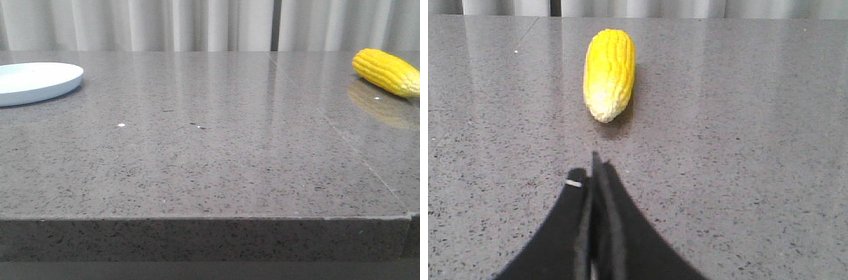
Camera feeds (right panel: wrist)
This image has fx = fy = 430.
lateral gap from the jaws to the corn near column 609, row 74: right 1.6 centimetres
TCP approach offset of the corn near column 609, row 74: 24.9 centimetres
